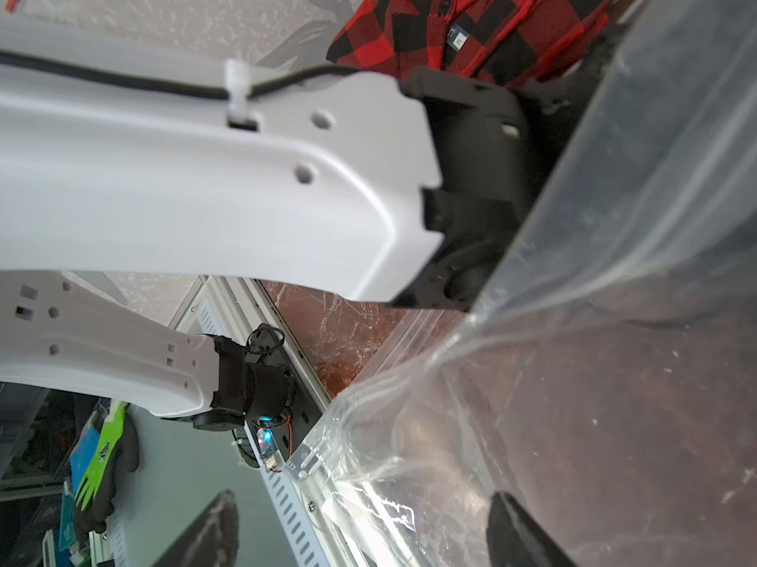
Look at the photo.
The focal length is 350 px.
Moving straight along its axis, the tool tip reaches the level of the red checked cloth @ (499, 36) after 34.7 centimeters.
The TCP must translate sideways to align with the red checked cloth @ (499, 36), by 12.7 centimeters to the right.
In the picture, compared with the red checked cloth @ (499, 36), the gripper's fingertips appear lower.
